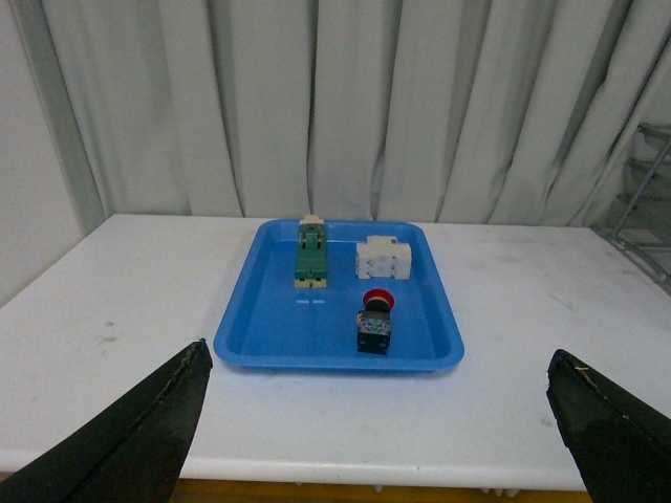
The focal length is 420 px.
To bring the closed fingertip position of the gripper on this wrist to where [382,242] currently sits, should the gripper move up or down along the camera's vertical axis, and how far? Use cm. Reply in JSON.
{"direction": "up", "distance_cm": 4.4}

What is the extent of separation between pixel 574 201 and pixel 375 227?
35.8cm

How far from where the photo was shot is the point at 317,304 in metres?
0.55

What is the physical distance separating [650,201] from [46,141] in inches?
37.11

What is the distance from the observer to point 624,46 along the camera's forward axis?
582mm

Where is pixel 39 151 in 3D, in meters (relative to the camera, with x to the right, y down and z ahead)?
(-0.430, -0.155, 0.602)

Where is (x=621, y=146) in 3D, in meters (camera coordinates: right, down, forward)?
(0.456, -0.178, 0.661)

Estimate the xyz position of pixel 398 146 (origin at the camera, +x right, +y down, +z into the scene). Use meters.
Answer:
(0.102, -0.179, 0.670)

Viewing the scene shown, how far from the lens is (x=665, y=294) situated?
1.937 feet

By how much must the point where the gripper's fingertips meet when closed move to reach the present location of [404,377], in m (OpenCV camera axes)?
(0.065, 0.107, 0.344)

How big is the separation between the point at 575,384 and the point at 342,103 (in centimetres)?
60.6

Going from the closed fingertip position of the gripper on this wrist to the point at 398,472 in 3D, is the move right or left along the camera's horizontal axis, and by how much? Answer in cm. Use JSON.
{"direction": "right", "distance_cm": 4.5}

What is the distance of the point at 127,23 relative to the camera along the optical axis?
23.75 inches

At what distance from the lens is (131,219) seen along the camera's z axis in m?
0.76

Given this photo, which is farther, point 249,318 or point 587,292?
point 587,292

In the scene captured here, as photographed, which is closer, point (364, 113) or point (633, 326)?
point (633, 326)

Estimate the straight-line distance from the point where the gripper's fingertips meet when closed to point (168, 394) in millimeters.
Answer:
47

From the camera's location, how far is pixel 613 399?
79 millimetres

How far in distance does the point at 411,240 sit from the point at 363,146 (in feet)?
0.56

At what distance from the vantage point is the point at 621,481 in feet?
0.25

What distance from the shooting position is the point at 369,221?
0.69m

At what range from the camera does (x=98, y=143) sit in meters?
0.70

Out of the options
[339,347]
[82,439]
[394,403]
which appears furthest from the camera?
[339,347]

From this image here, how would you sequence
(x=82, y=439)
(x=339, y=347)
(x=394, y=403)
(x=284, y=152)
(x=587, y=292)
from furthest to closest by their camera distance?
1. (x=284, y=152)
2. (x=587, y=292)
3. (x=339, y=347)
4. (x=394, y=403)
5. (x=82, y=439)

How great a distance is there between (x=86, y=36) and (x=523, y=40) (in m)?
0.63

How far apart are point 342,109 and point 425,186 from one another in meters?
0.19

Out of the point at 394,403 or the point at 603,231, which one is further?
the point at 603,231
